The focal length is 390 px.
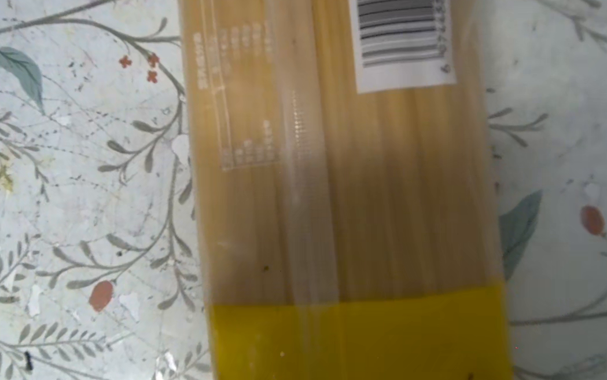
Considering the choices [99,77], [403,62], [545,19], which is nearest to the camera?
[403,62]

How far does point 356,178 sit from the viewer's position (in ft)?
0.299

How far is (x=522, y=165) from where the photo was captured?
0.113m

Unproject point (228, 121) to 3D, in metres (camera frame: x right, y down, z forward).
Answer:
(-0.019, -0.016, 0.097)

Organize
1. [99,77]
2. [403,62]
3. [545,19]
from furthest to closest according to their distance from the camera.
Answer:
[99,77] > [545,19] > [403,62]

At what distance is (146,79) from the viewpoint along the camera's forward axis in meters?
0.130

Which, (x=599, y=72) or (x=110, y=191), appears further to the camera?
(x=110, y=191)

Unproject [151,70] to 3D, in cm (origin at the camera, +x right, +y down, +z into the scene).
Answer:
(-5.0, -3.7, 12.9)

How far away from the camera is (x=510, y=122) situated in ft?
0.370

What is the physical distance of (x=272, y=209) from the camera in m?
0.094

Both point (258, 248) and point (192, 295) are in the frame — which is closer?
point (258, 248)

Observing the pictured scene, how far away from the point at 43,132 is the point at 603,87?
17.7cm

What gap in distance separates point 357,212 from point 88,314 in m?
0.103

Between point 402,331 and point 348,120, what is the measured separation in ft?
0.156

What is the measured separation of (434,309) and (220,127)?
66mm

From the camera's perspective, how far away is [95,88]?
132mm

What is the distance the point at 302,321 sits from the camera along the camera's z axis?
0.299 ft

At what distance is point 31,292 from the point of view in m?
0.138

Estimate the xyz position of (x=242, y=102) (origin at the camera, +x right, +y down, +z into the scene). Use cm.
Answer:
(-1.5, -2.0, 9.6)

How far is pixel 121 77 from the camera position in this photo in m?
0.131

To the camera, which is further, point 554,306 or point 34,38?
point 34,38

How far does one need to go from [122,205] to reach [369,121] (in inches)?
3.50

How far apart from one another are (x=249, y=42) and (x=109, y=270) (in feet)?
0.289
